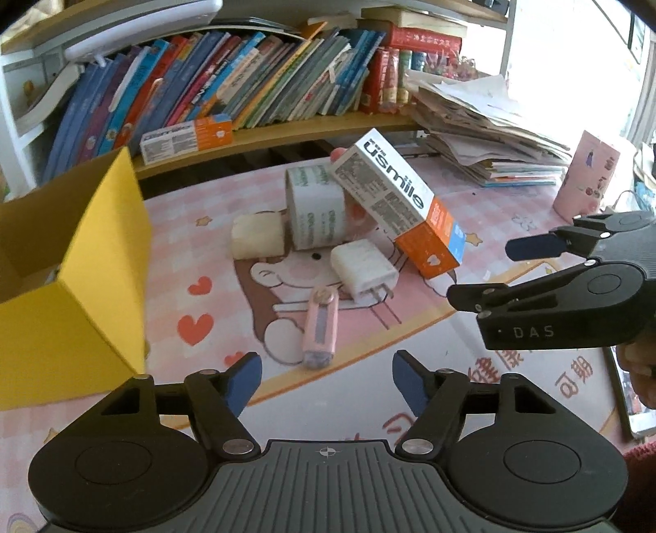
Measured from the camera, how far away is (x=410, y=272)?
0.984ft

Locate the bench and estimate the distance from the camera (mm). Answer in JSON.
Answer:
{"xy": [370, 411], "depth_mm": 203}

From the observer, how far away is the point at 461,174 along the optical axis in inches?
18.46

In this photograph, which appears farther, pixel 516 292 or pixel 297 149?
pixel 297 149

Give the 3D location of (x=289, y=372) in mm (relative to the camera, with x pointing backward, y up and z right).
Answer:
(-222, -68, -30)

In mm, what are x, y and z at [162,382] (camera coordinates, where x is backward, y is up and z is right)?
(-206, -79, -131)

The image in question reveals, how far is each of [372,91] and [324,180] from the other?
1.277 feet

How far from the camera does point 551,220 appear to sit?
0.397 meters

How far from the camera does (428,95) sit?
427 mm

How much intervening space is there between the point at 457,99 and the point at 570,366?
41.7 cm

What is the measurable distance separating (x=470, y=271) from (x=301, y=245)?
181mm

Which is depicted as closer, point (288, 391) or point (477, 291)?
point (477, 291)

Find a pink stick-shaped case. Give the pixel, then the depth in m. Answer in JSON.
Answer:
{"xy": [321, 331], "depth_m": 0.231}

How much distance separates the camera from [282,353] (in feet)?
0.762

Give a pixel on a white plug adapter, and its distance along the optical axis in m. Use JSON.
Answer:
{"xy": [364, 270], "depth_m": 0.262}

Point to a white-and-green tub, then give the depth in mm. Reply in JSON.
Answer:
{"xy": [315, 208], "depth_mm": 261}

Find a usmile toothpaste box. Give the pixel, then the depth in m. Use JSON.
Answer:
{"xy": [399, 206], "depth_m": 0.253}

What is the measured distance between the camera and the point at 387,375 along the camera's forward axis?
223 mm

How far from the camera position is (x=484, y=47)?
1.586 ft

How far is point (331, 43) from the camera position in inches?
16.42

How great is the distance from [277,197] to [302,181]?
0.137 meters

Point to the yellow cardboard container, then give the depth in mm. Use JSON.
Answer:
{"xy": [102, 278], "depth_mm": 171}
